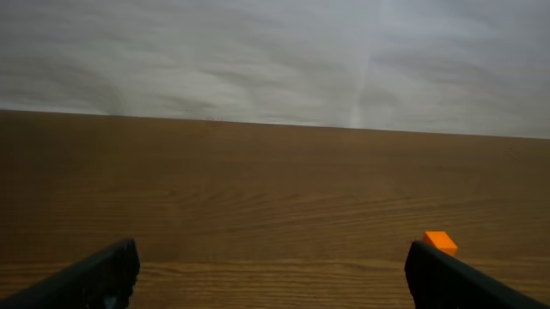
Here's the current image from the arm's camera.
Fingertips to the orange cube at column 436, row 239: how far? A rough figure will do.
I estimate 31 cm.

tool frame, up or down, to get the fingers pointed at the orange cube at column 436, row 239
Move the gripper down.

